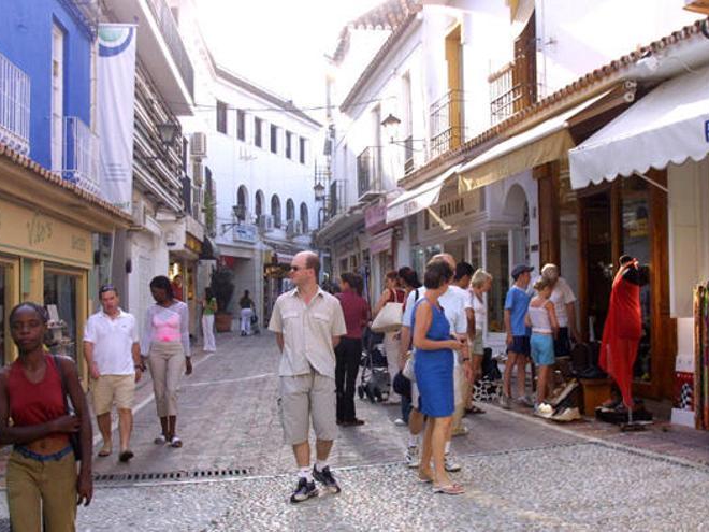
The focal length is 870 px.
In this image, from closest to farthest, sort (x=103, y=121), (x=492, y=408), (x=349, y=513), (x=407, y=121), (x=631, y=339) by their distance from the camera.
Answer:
(x=349, y=513)
(x=631, y=339)
(x=492, y=408)
(x=103, y=121)
(x=407, y=121)

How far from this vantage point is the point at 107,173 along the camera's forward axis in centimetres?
1454

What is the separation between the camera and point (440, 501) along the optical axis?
19.5ft

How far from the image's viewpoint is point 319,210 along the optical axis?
1741 inches

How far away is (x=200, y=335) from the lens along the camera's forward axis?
28727 mm

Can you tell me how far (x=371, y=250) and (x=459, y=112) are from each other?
377 inches

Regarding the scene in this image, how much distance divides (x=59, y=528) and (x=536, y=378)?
7.77 m

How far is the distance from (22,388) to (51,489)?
0.47 meters

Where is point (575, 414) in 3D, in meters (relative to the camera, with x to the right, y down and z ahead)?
(2.27, 1.52, 8.99)

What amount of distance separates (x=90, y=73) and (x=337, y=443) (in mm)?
9256

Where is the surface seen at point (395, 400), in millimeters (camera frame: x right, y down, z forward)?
(544, 1769, 11507)

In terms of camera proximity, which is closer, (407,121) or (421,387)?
(421,387)

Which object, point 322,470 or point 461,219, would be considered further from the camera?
point 461,219

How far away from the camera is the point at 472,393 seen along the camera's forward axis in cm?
1016

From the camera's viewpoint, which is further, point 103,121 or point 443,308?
point 103,121

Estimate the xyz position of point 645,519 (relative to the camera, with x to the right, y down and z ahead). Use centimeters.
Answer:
(176, 153, 531)

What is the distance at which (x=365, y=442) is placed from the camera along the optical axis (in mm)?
8400

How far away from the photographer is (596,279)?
11654 millimetres

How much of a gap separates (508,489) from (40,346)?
3.60 metres

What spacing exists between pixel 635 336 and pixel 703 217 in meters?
1.43

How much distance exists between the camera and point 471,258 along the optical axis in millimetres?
16510

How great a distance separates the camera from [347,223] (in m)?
30.0

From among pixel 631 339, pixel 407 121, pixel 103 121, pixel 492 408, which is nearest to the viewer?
pixel 631 339
